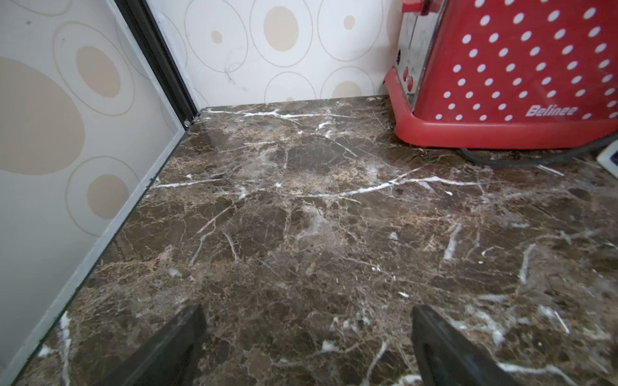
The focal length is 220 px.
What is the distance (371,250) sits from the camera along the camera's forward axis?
19.8cm

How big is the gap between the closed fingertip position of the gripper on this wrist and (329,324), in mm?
82

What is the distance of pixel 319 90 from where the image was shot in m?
0.42

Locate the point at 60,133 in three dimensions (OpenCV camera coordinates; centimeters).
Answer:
(-28.0, -6.3, 24.5)

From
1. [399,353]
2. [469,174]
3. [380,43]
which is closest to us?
[399,353]

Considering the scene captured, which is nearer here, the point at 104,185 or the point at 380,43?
the point at 104,185

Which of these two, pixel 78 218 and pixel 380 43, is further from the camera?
pixel 380 43

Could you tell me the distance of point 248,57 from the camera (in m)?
0.39

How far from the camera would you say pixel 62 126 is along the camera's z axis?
0.809 ft

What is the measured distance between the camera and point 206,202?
255 millimetres

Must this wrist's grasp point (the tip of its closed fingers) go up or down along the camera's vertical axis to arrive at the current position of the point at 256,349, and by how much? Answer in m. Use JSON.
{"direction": "down", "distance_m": 0.056}

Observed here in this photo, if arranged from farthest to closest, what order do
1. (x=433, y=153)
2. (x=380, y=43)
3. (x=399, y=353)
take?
(x=380, y=43) → (x=433, y=153) → (x=399, y=353)

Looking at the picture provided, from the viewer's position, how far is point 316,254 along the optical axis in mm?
200

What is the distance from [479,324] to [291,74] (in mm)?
414

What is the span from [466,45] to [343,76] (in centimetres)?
23.4

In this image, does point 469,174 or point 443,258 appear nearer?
point 443,258

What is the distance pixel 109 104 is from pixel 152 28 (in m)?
0.14

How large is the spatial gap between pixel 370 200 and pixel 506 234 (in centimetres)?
12.2

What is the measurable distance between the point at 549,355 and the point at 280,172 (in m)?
0.27

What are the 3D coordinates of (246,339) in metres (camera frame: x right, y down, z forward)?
(-0.045, 0.103, 0.162)

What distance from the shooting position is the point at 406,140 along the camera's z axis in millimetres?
268

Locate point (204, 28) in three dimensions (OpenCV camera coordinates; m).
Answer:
(-0.169, -0.255, 0.358)

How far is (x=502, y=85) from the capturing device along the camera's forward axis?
20.9 centimetres

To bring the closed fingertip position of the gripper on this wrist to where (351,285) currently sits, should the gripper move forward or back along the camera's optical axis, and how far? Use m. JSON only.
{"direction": "forward", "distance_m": 0.084}

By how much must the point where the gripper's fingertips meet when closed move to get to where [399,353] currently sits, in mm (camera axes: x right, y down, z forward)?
(63, 53, 52)

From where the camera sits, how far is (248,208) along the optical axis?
24.4cm

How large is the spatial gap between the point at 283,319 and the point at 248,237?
3.24 inches
